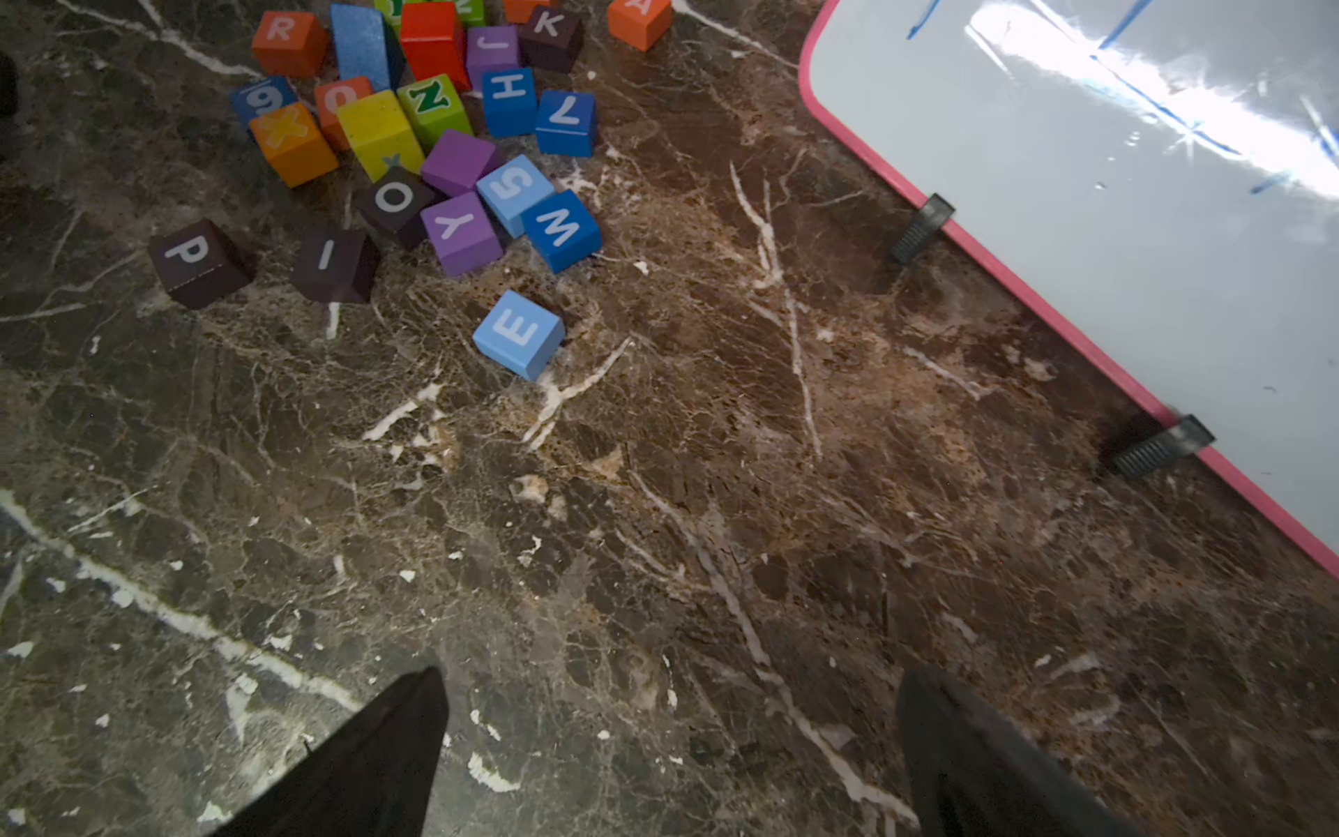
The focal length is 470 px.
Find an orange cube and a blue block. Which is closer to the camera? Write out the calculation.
Orange cube: pixel (286, 132), depth: about 24.4 cm
Blue block: pixel (518, 335), depth: about 21.7 cm
Comparison: 21.7 < 24.4
Answer: blue block
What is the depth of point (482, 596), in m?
0.196
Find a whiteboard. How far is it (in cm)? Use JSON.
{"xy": [1123, 137], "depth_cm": 19.2}
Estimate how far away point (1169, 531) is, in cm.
21.7
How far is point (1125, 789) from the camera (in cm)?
18.3
